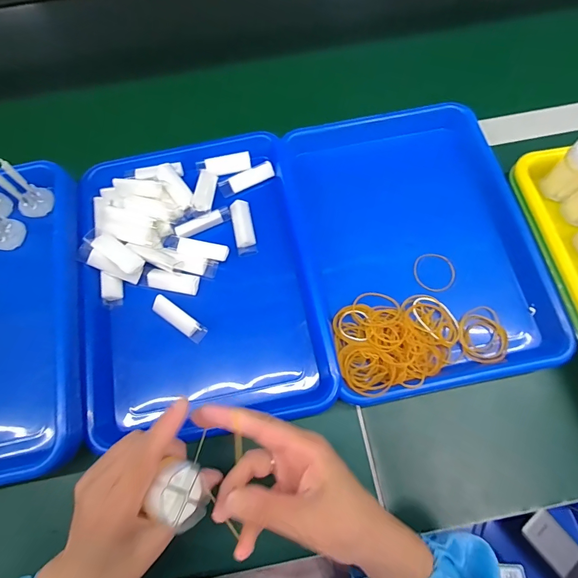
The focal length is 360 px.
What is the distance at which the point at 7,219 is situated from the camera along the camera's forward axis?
40.7 cm

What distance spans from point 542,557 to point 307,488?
1.667 ft

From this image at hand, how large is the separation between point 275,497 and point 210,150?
0.38m

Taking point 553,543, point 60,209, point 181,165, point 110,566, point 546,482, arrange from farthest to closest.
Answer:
1. point 553,543
2. point 181,165
3. point 60,209
4. point 546,482
5. point 110,566

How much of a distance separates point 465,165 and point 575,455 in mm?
322

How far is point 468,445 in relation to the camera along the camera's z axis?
1.221 feet

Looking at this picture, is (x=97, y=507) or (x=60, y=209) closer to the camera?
(x=97, y=507)

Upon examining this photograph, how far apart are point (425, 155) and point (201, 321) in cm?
32.4

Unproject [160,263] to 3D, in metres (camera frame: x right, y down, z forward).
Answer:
(-0.145, -0.029, 0.408)

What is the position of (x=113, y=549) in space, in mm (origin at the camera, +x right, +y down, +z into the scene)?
(-114, 169, 235)

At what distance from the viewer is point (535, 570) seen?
0.53m

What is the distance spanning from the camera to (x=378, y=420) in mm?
370

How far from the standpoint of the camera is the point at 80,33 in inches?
60.12

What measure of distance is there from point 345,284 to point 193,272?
17.2cm

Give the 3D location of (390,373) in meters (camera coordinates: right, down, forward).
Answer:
(0.101, 0.083, 0.358)

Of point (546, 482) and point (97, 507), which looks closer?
point (97, 507)

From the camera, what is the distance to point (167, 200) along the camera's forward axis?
425mm

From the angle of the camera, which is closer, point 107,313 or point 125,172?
point 107,313

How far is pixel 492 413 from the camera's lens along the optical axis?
0.38m

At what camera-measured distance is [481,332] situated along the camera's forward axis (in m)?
0.39

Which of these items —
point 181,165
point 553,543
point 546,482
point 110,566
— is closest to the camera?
point 110,566

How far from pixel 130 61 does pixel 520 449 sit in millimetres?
1994

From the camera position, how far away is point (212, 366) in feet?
1.28
